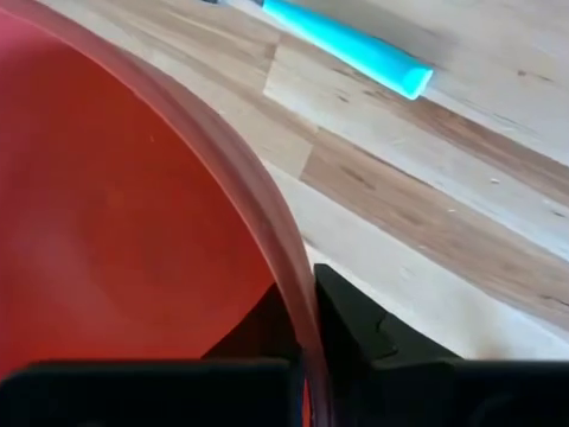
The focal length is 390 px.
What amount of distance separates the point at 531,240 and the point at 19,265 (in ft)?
0.820

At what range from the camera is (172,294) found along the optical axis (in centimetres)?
12.6

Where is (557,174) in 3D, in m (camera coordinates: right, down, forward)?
(0.143, -0.020, 0.202)

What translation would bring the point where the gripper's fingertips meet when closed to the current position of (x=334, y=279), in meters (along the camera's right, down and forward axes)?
(0.004, -0.004, -0.016)

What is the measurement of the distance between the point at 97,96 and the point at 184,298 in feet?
0.218

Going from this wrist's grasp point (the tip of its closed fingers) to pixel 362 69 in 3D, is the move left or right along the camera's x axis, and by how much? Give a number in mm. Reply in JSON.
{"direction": "right", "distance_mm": 36}

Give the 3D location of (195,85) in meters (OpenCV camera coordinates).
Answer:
(-0.070, -0.100, 0.300)

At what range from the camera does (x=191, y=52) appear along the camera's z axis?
29.1 cm

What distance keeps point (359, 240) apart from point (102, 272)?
184 millimetres

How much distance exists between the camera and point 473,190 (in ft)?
0.738

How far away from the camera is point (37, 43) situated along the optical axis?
102 mm

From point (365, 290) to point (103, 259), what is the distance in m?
0.202

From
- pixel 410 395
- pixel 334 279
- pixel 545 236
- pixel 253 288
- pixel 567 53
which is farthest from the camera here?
pixel 545 236

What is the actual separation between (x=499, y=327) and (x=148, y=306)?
22.1cm

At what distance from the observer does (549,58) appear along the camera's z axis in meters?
0.188

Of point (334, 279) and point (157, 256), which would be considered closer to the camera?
point (334, 279)

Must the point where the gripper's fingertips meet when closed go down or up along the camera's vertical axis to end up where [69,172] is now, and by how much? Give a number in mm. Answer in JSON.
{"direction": "up", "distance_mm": 33}

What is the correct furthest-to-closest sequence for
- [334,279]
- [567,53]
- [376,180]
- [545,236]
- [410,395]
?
[376,180]
[545,236]
[567,53]
[334,279]
[410,395]

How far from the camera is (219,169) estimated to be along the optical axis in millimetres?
68

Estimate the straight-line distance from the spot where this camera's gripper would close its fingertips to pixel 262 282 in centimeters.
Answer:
1.5

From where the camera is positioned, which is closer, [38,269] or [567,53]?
[38,269]

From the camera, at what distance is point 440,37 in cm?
20.8

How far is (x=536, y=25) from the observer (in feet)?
0.611

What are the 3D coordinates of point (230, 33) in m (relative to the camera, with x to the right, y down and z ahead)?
(-0.038, -0.126, 0.269)

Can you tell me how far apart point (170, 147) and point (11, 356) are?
0.097 m

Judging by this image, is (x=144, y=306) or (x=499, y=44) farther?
(x=499, y=44)

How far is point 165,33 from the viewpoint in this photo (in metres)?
0.297
